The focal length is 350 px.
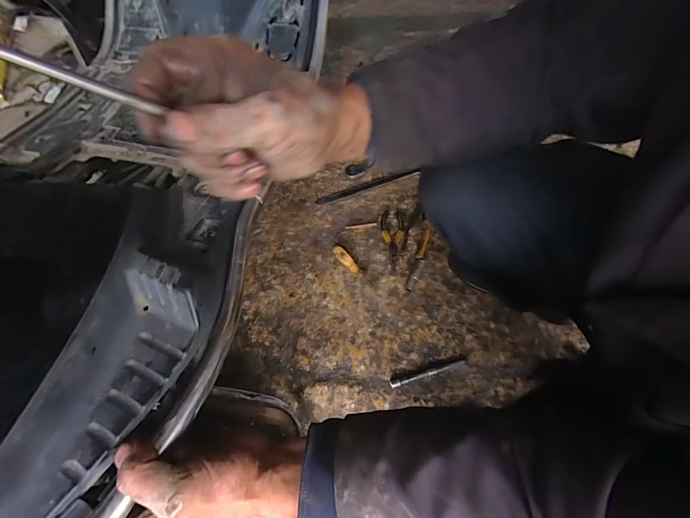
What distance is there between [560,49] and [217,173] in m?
0.26

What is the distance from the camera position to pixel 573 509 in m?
0.21

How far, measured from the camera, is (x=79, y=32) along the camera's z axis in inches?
41.05

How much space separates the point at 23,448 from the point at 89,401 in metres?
0.04

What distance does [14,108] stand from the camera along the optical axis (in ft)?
3.54

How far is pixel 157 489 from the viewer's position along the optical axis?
0.21 metres

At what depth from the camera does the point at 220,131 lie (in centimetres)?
17.8

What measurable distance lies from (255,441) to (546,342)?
1.909ft

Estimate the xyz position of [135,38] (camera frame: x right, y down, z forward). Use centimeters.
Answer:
(-40.0, -42.1, 66.1)

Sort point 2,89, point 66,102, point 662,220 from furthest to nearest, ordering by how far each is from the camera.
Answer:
point 2,89 → point 66,102 → point 662,220

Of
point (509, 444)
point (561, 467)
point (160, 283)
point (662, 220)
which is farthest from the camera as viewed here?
point (160, 283)

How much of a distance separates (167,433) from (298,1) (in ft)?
2.23

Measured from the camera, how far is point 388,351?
68.7 cm

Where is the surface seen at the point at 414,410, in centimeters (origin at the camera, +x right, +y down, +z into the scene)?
(6.1, 13.2, 30.2)

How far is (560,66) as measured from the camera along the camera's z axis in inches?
9.95

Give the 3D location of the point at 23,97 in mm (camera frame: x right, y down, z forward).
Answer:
(-1026, -514, 1104)

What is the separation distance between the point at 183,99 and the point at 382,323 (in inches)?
23.31

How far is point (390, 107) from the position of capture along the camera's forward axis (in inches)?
9.40

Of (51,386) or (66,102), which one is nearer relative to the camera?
(51,386)

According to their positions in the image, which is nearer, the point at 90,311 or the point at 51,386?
the point at 51,386

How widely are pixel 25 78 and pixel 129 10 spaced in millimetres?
743

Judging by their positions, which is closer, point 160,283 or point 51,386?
point 51,386

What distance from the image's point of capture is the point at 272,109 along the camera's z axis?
18.1 cm
